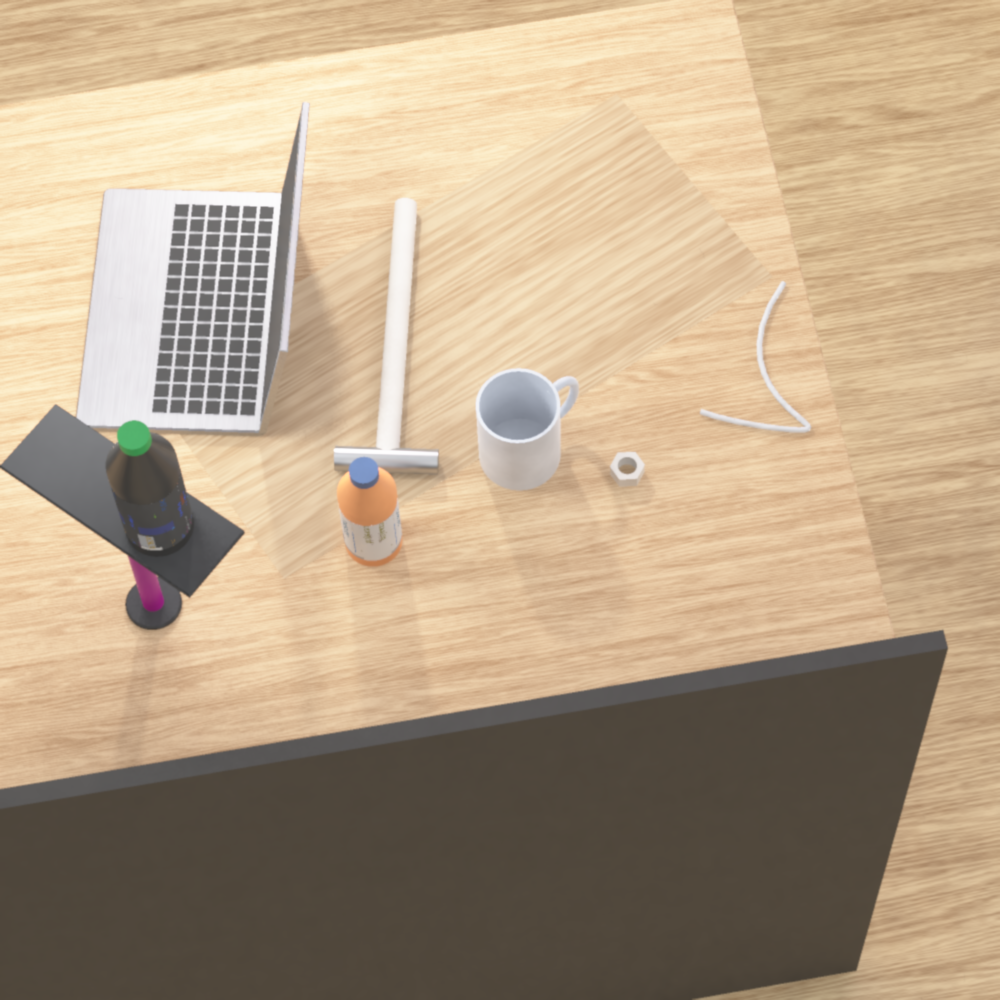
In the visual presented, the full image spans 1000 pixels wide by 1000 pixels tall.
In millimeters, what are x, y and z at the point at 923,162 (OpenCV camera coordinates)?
(616, -491, 4288)

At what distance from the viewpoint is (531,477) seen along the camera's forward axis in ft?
10.183

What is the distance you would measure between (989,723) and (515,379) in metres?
1.113

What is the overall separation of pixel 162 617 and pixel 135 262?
0.430 meters

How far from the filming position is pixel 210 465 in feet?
10.330

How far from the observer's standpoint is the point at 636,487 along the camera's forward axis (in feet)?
10.255

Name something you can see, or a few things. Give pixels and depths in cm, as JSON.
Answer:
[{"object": "nut", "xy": [629, 460], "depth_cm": 313.0}]

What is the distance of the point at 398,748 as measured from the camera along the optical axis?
2816 mm

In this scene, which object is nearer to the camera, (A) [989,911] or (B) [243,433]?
(B) [243,433]

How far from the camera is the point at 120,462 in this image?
269.2 cm

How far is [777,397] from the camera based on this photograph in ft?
10.380

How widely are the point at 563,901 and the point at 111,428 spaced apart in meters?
0.733

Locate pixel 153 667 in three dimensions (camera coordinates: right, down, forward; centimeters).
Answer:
(-35.8, 17.3, 304.6)

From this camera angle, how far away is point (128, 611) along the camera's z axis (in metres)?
3.066

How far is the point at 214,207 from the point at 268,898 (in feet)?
2.516

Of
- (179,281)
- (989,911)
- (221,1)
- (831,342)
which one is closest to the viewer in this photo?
(179,281)

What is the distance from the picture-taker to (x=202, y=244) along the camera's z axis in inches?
128.26

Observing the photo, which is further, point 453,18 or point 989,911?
point 453,18
